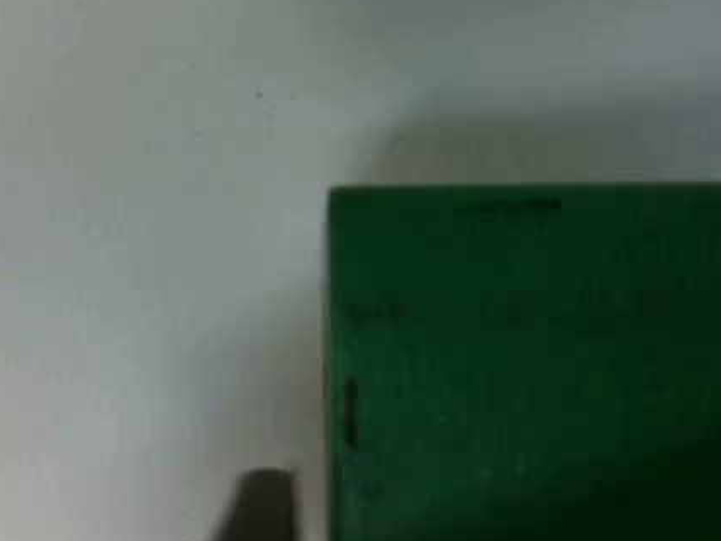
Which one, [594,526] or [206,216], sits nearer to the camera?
[594,526]

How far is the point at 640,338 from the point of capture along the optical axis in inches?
3.89

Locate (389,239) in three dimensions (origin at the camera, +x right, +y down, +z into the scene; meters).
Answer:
(0.003, -0.003, 0.097)

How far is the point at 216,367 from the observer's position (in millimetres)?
141

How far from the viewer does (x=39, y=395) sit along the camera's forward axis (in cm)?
13.9

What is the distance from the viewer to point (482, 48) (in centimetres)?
14.5

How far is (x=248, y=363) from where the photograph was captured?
141 mm

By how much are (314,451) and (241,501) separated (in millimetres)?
35

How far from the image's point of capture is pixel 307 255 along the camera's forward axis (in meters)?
0.142

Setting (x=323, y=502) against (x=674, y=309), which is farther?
(x=323, y=502)

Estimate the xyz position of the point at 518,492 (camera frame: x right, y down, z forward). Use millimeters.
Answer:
(15, 21, 100)

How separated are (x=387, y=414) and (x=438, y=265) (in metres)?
0.015

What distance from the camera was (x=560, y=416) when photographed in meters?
0.100

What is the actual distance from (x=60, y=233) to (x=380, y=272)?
6.1 cm

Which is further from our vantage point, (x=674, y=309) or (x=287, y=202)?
(x=287, y=202)

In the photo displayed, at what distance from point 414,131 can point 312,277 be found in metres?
0.025

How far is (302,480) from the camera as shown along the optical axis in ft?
0.463

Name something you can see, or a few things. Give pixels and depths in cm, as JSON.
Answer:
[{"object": "green cube", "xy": [579, 407], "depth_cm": 10.0}]
